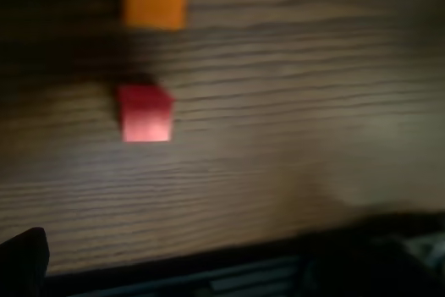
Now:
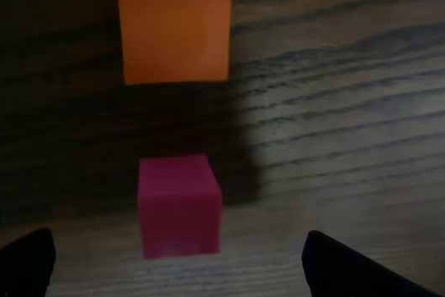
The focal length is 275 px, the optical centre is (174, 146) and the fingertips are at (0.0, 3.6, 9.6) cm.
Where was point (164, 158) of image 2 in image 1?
[135, 85]
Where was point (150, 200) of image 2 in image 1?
[130, 102]
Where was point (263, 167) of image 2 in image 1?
[194, 99]
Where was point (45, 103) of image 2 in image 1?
[64, 36]
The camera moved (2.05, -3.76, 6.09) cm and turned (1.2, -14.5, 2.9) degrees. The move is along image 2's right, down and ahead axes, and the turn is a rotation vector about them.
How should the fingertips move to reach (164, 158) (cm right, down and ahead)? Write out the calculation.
In image 1: (135, 85)
Lens distortion: small
Without the rotation = (135, 85) rotated by (-1.2, 14.5, -2.9) degrees = (202, 92)
Disparity in y = 92 - 158 = -66 px
Pixels from centre = 92 - 146 = -54 px
Depth = (focal length * move down - pixels from centre * move ahead) / disparity = (275 * (-3.76) - (-54) * 6.09) / (-66) = (-1034 - (-328.86)) / (-66) = -705.14 / (-66) = 10.7 cm
Right of the camera = (x - centre x) * depth / focal length = (164 - 174) * 10.7 / 275 = -0.4 cm
Down from the camera = (y - centre y) * depth / focal length = (158 - 146) * 10.7 / 275 = 0.5 cm
Offset = (right, down, depth) - fingertips = (-0.4, 0.5, 10.7) - (0.0, 3.6, 9.6) = (-0.4, -3.1, 1.1) cm
Would the fingertips close on that exact spot? no
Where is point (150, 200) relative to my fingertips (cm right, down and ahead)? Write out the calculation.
In image 1: (130, 102)
Lens distortion: small
Without the rotation = (130, 102) rotated by (-1.2, 14.5, -2.9) degrees = (198, 109)
Disparity in y = 109 - 200 = -91 px
Pixels from centre = 109 - 146 = -37 px
Depth = (focal length * move down - pixels from centre * move ahead) / disparity = (275 * (-3.76) - (-37) * 6.09) / (-91) = (-1034 - (-225.33)) / (-91) = -808.67 / (-91) = 8.9 cm
Right of the camera = (x - centre x) * depth / focal length = (150 - 174) * 8.9 / 275 = -0.8 cm
Down from the camera = (y - centre y) * depth / focal length = (200 - 146) * 8.9 / 275 = 1.7 cm
Offset = (right, down, depth) - fingertips = (-0.8, 1.7, 8.9) - (0.0, 3.6, 9.6) = (-0.8, -1.9, -0.7) cm
Would the fingertips close on that exact spot? no
